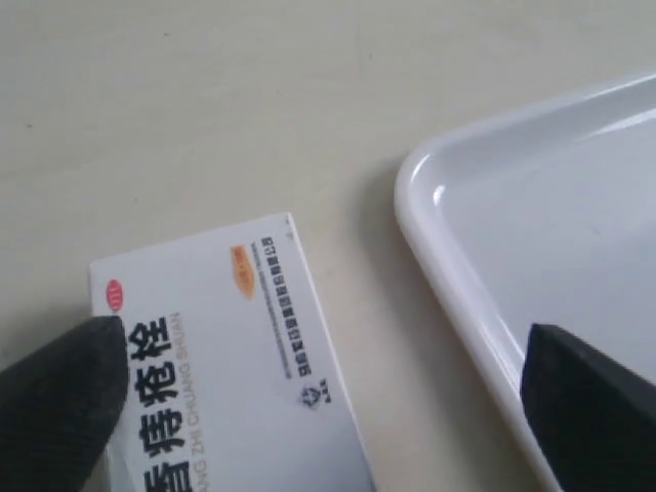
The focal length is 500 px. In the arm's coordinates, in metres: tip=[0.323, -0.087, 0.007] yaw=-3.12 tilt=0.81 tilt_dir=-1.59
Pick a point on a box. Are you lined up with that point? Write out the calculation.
Box: at (226, 347)
Where the gripper would land if it went straight down: (326, 379)
Offset right in the image ≈ -0.025 m
Offset up in the image ≈ 0.002 m
Image right, in the arm's axes = (cos(yaw), sin(yaw)) = (cos(-3.12), sin(-3.12)) = (-1.000, -0.022)
Image up, in the arm's axes = (-sin(yaw), cos(yaw)) = (0.022, -1.000)
Move = offset right * image right + offset up * image up = -0.025 * (-1.000, -0.022) + 0.002 * (0.022, -1.000) = (0.025, -0.001) m
Target = tip + move = (0.323, -0.087) + (0.025, -0.001) = (0.348, -0.088) m
Length of the move = sqrt(0.025^2 + (-0.001)^2) = 0.025 m
Lined up (within 0.02 m)? 0.025 >= 0.02, so no
